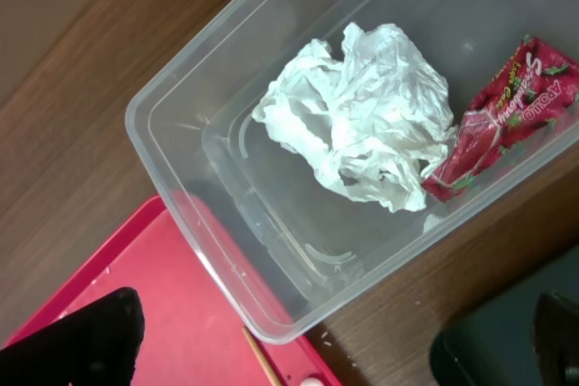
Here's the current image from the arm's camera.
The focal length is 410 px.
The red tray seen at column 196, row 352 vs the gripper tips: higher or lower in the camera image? lower
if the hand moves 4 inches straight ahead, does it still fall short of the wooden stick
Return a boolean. true
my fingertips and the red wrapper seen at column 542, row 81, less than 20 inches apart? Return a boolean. true
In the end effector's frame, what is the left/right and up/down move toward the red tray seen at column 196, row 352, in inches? left 4.9 inches and down 9.2 inches
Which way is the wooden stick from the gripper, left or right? left
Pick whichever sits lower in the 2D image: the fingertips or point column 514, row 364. point column 514, row 364
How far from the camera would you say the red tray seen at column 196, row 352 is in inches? 14.1 inches
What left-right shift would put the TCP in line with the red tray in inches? left 4.9 inches
